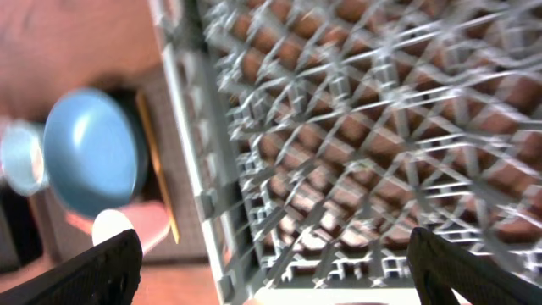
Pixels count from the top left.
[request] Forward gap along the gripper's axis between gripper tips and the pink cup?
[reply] 23.8 cm
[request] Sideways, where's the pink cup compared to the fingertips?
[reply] left by 17.6 cm
